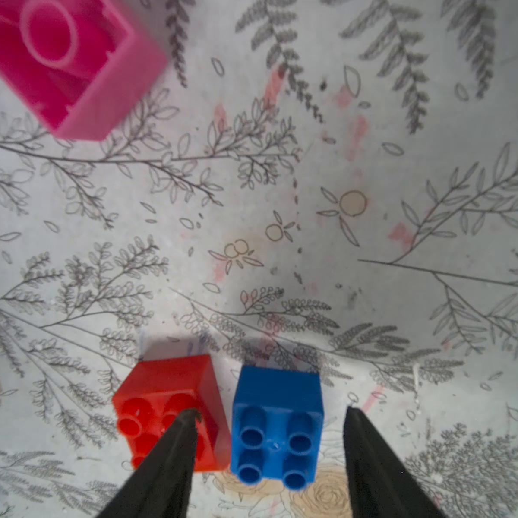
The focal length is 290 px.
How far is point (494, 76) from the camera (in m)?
0.08
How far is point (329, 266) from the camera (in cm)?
10.3
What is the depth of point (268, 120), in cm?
9.0
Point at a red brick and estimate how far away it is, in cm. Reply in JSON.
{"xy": [168, 385], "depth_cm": 10.3}
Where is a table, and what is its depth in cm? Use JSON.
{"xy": [307, 223], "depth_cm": 9.9}
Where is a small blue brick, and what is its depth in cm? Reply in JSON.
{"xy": [277, 430], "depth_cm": 10.1}
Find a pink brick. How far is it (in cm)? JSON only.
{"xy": [57, 58], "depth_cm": 7.1}
